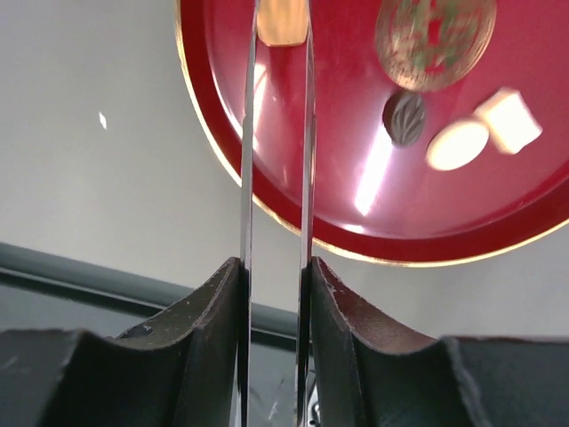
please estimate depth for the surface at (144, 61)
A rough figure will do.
The depth is 23cm.
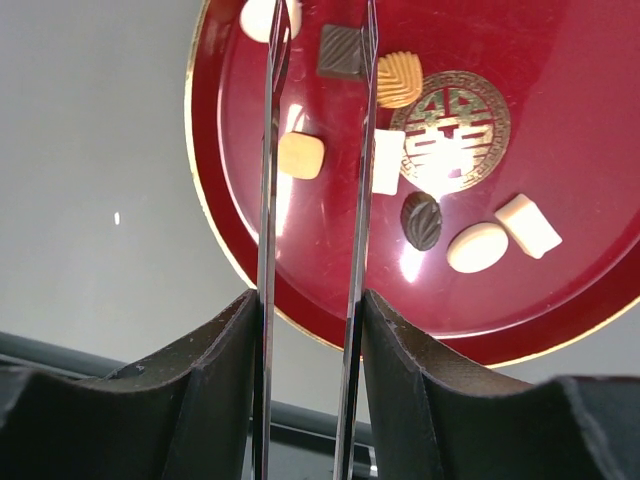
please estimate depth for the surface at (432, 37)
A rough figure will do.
The depth is 22cm.
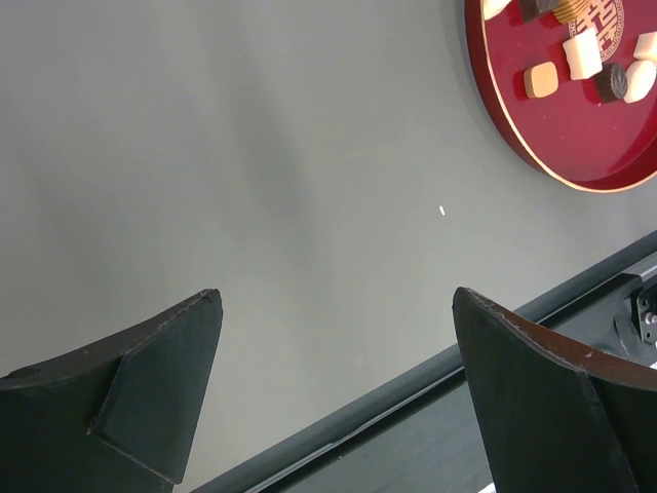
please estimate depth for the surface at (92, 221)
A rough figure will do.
The depth is 24cm.
